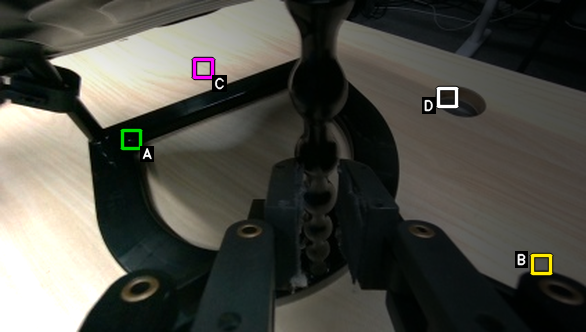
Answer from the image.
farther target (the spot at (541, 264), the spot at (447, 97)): the spot at (447, 97)
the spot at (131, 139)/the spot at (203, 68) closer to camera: the spot at (131, 139)
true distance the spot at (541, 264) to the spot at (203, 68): 388mm
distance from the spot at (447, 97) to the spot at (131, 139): 335mm
